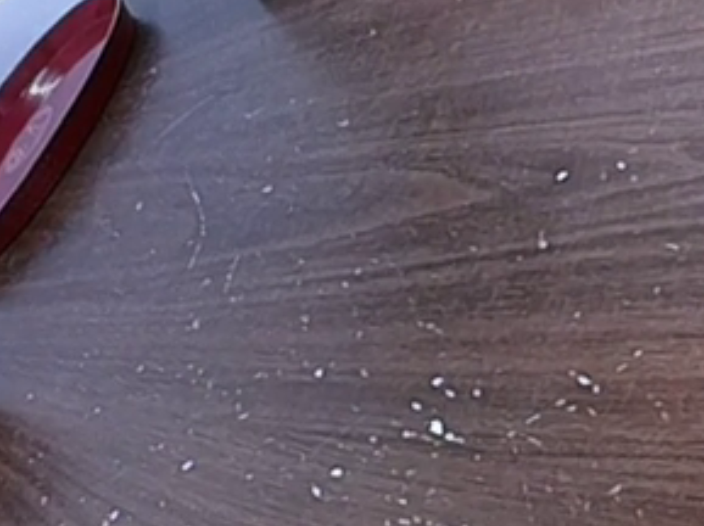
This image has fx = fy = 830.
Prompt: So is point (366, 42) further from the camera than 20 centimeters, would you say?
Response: Yes

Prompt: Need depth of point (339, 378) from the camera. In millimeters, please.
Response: 286 millimeters

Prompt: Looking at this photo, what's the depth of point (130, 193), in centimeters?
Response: 49.0 centimeters

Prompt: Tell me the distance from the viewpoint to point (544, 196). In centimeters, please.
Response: 26.3 centimeters

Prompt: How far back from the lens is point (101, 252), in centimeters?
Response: 47.6 centimeters

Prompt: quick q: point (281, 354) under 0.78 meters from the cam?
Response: Yes

